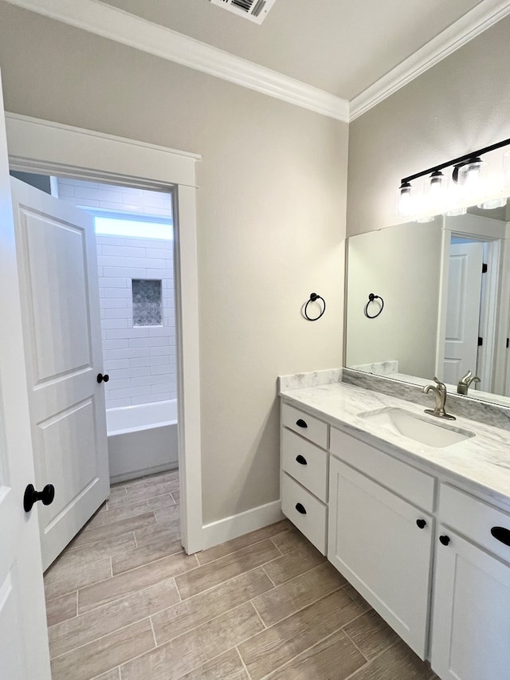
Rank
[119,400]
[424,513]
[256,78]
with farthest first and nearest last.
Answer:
[119,400] > [256,78] > [424,513]

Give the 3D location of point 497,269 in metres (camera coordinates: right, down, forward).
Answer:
(1.08, -0.31, 1.39)

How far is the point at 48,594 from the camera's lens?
59.3 inches

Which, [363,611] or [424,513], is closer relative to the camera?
[424,513]

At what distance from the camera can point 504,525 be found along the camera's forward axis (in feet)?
2.88

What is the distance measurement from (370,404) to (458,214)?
1039mm

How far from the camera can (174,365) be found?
3.48m

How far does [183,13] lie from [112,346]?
8.57ft

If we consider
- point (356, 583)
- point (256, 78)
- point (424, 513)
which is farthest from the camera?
point (256, 78)

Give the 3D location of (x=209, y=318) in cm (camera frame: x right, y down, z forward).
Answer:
(-24, -12, 170)

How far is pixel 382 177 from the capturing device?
1.83 meters

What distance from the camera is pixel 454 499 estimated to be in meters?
1.01

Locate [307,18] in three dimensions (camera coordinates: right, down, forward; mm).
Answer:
(230, -1415, 1375)

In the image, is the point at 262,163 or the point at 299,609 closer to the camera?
the point at 299,609

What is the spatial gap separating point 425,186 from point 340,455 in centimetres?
143

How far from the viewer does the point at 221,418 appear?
1.79 meters

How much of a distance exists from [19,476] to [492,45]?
233 centimetres

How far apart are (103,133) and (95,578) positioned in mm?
2162

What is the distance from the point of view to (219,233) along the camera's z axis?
5.50 feet

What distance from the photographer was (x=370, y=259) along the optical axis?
198 cm

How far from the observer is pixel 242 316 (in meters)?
1.79

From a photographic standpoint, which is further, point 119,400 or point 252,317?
point 119,400

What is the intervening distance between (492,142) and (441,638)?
1937 mm
